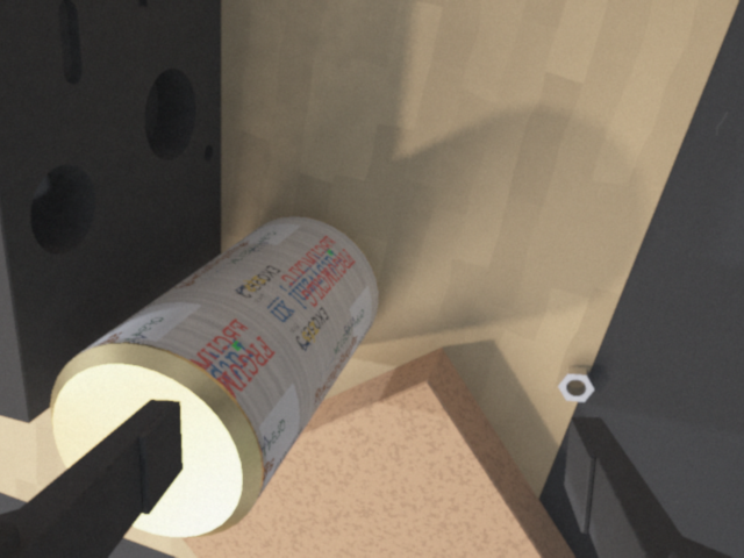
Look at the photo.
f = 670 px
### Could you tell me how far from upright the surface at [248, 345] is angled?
0 degrees

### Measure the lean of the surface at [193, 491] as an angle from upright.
90 degrees

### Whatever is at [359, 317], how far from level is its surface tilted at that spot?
90 degrees

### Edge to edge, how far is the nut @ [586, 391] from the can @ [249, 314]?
8.3 cm

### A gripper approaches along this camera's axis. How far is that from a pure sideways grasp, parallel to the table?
61 degrees

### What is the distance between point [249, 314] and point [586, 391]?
14.6 cm

